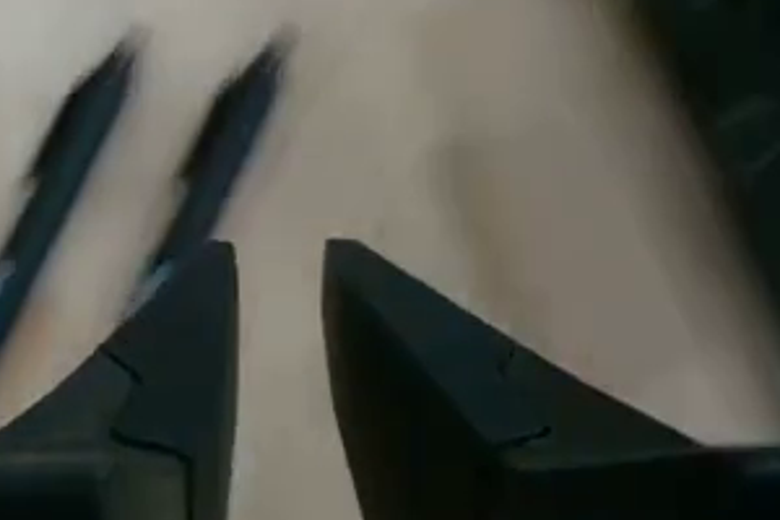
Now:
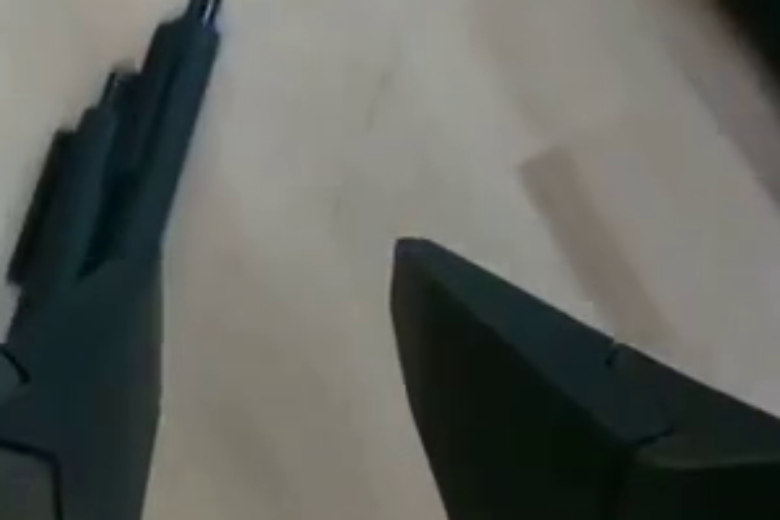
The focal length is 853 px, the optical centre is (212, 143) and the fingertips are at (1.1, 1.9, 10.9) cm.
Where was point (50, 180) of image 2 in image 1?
[61, 124]
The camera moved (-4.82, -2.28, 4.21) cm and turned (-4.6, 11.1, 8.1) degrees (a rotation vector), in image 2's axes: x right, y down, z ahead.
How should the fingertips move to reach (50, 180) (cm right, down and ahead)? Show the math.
Same point in image 1: (61, 124)
Lens distortion: small
With the camera's turn undone = (61, 124) rotated by (4.6, -11.1, -8.1) degrees = (-125, 87)
Shift in x = -125 - 50 = -175 px
Pixels from centre = -125 - 212 = -337 px
Depth = (focal length * move right - pixels from centre * move ahead) / shift = (853 * (-4.82) - (-337) * 4.21) / (-175) = (-4111.46 - (-1418.77)) / (-175) = -2692.69 / (-175) = 15.4 cm
Right of the camera = (x - centre x) * depth / focal length = (50 - 212) * 15.4 / 853 = -2.9 cm
Down from the camera = (y - centre y) * depth / focal length = (180 - 143) * 15.4 / 853 = 0.7 cm
Offset = (right, down, depth) - fingertips = (-2.9, 0.7, 15.4) - (1.1, 1.9, 10.9) = (-4.0, -1.2, 4.5) cm
Between the fingers? no
